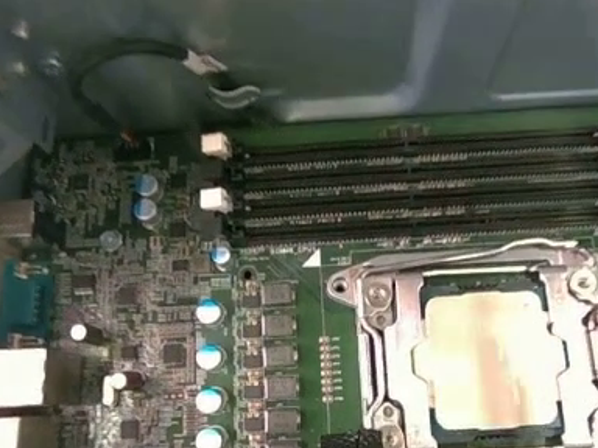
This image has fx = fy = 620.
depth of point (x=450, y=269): 21cm.
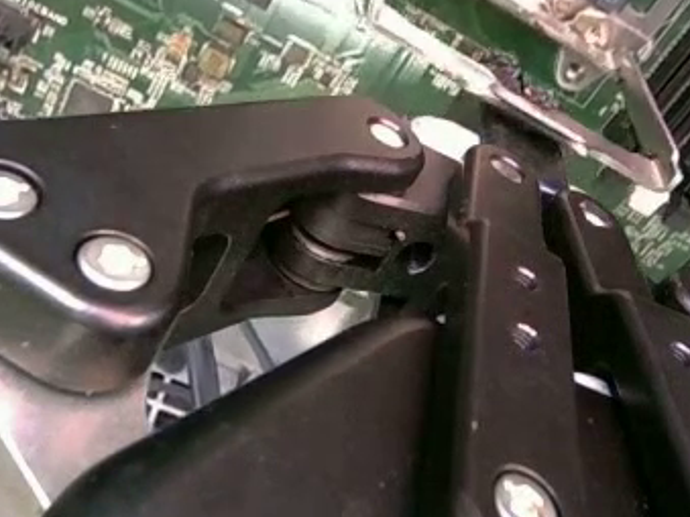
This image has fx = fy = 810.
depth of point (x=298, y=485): 7cm.
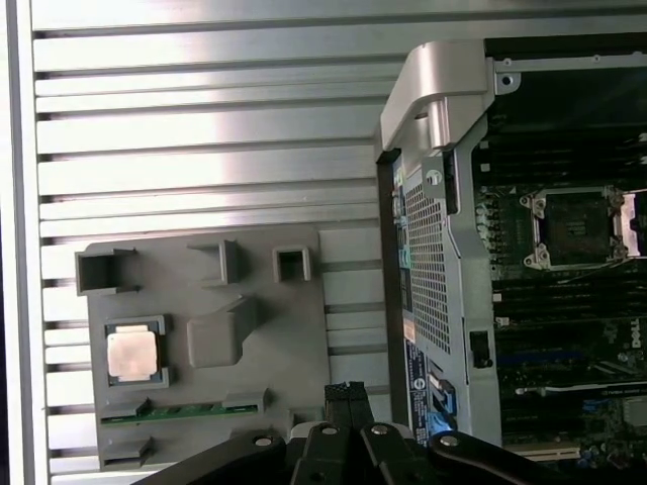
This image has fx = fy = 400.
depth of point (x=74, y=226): 38cm.
